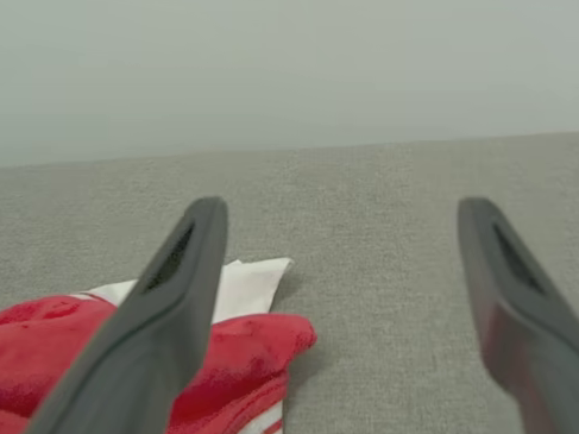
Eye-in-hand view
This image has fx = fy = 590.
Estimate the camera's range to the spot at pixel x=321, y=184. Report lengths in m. Around 0.422 metres
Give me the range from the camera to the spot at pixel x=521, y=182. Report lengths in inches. Around 15.5 inches
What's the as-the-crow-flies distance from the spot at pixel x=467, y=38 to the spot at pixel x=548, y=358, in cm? Around 55.2 centimetres
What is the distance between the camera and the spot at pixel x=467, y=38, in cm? Around 56.6 centimetres
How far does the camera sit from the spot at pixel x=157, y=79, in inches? Around 24.5 inches
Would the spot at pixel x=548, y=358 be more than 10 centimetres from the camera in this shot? No
